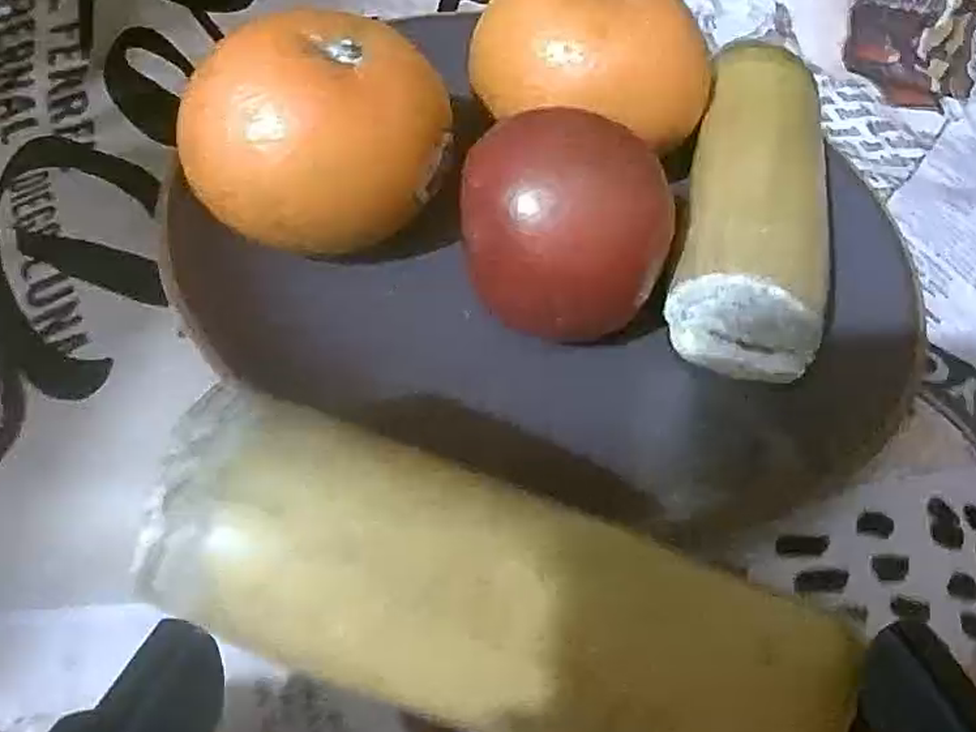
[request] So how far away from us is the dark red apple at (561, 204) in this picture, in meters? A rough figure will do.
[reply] 0.15 meters.
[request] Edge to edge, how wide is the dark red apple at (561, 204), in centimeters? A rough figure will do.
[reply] 4 centimeters.
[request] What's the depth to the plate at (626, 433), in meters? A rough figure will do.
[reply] 0.17 meters.
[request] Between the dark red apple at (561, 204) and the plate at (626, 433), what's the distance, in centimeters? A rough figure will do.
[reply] 5 centimeters.
